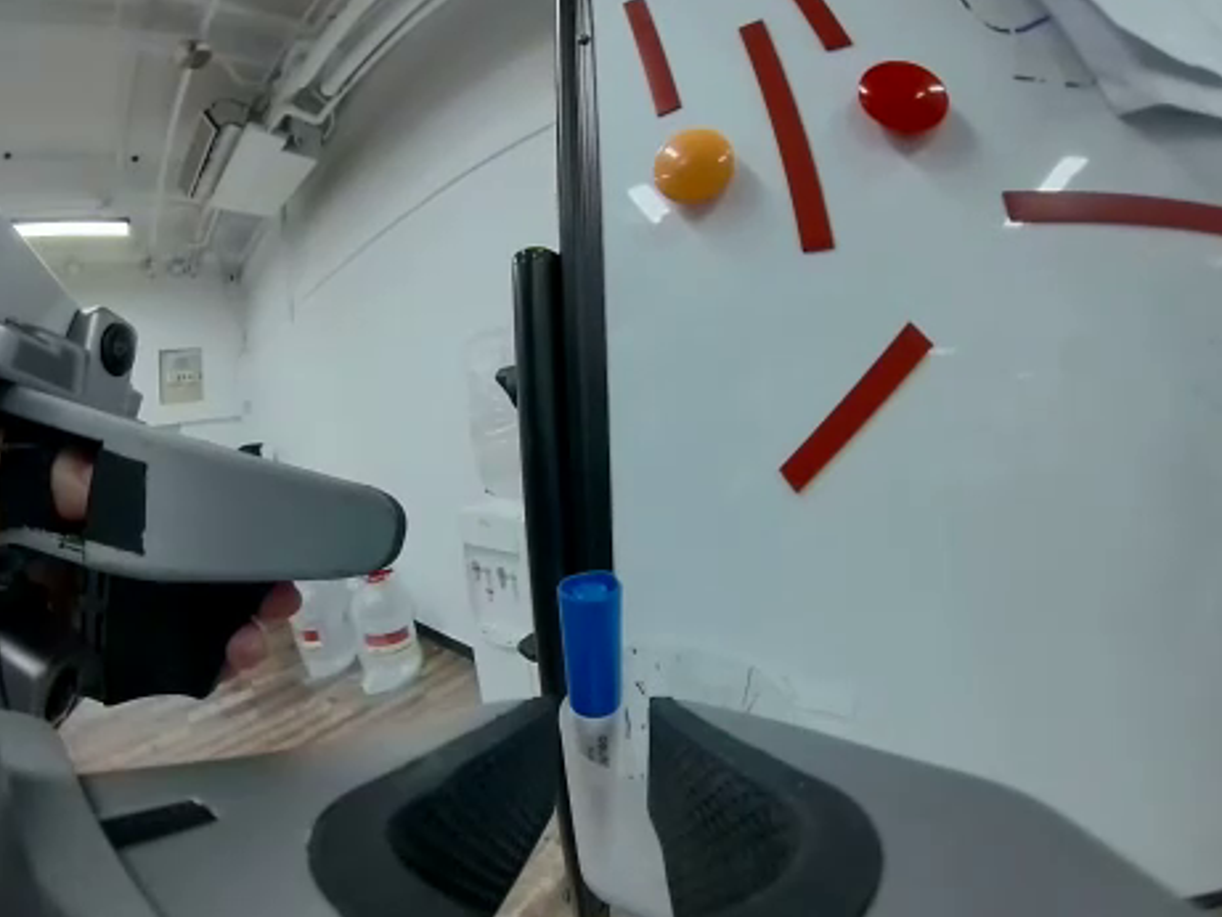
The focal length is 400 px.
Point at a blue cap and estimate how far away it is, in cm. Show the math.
Location: (587, 597)
Opposite edges: (589, 573), (589, 716)
Span in the image = 716 - 573 = 143 px
Actual span ≈ 4.0 cm
Depth = focal length * actual span / span in the image = 400 * 4.0 / 143 = 11.2 cm
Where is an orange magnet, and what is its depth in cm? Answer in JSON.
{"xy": [693, 165], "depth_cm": 11.1}
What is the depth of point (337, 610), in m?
1.722
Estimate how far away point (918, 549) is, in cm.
10.8
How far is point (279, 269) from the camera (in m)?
2.451
